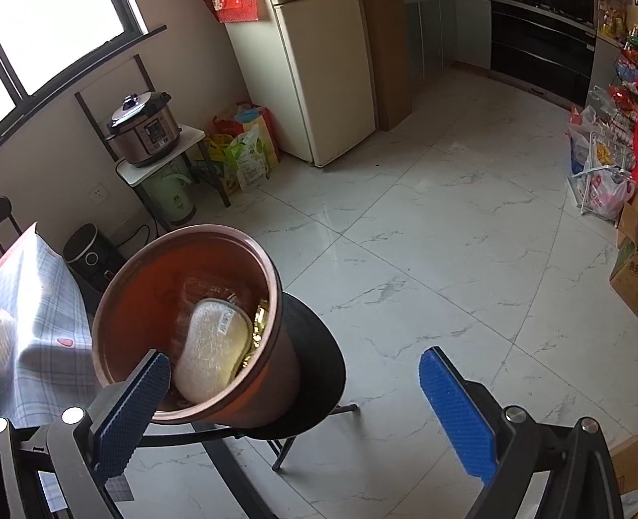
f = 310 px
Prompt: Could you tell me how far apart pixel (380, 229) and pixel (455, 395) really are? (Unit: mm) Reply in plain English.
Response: Roughly 1217 mm in a straight line.

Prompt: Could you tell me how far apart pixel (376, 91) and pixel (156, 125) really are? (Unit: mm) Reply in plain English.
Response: Roughly 1153 mm in a straight line.

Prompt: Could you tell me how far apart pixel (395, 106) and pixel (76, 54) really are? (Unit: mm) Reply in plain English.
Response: Roughly 1792 mm in a straight line.

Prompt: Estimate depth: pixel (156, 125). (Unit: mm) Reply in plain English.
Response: Pixel (156, 125) sits about 1009 mm away.

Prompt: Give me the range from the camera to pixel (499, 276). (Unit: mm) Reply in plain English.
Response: The camera is 1043 mm from pixel (499, 276).

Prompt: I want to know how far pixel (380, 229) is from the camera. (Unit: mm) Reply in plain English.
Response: Its depth is about 1270 mm.

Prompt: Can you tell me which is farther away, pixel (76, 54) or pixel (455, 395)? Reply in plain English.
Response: Pixel (76, 54) is the farther one.

